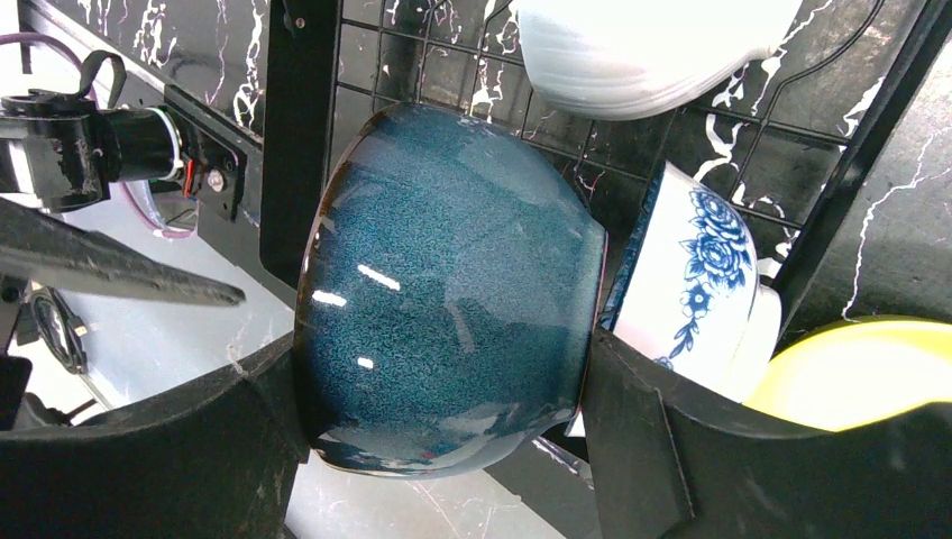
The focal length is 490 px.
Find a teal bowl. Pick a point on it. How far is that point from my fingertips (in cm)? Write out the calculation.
Where the fingertips would meet: at (451, 332), depth ≈ 14.9 cm
Teal bowl: at (450, 275), depth ≈ 11.1 cm
Forward = object depth − fingertip depth = 11.1 − 14.9 = -3.8 cm
Right of the fingertips ≈ 0.2 cm
Down from the fingertips ≈ -1.7 cm
Total distance = √(forward² + right² + down²) = √((-3.8)² + 0.2² + (-1.7)²) = 4.2 cm
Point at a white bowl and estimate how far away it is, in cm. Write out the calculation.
Position in the image: (625, 58)
Opposite edges: (524, 60), (753, 60)
Span in the image = 753 − 524 = 229 px
Physical span ≈ 7.2 cm
Distance = focal length × physical span ÷ span in the image = 490 × 7.2 ÷ 229 = 15.4 cm
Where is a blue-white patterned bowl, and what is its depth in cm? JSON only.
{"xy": [679, 302], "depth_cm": 15.0}
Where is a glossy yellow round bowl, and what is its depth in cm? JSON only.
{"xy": [867, 370], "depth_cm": 21.1}
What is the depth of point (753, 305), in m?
0.16
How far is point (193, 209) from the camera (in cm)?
48.4
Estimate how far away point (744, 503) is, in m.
0.06
